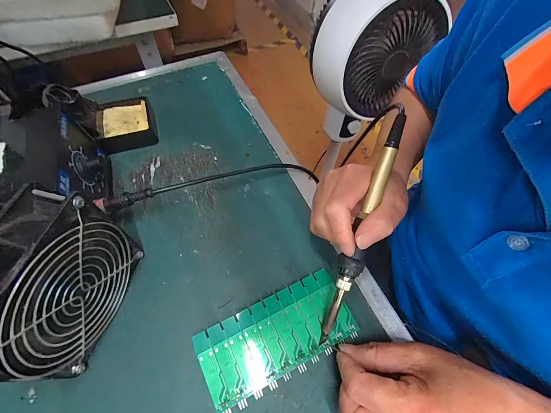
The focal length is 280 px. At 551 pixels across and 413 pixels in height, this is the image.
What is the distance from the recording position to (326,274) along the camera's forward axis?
274 millimetres

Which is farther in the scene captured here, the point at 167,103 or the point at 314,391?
the point at 167,103

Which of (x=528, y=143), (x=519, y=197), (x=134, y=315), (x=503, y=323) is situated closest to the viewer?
(x=528, y=143)

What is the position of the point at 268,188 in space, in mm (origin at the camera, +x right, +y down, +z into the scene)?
(-9, -22, 340)

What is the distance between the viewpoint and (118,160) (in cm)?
35.8

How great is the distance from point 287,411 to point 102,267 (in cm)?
19.6

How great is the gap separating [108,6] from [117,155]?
29.3 cm

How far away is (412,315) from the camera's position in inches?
14.61

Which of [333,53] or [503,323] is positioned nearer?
[503,323]

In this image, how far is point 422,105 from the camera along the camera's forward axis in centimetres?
34.7

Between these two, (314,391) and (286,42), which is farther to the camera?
(286,42)

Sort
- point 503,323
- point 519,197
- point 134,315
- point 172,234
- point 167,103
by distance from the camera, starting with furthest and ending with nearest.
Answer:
point 167,103, point 172,234, point 134,315, point 503,323, point 519,197

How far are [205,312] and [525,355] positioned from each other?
0.27 m

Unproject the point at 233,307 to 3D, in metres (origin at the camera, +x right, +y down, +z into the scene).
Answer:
(-0.041, 0.099, 0.269)

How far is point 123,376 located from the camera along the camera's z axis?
241 millimetres

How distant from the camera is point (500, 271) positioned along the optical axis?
8.62 inches

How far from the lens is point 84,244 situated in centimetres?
20.8

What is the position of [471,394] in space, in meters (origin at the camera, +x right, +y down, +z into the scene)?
(0.129, 0.125, 0.182)

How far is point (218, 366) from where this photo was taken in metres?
0.23

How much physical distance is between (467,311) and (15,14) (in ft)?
2.43

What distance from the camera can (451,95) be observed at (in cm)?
26.1

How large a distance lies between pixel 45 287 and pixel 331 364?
0.23 metres

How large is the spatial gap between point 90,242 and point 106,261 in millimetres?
31
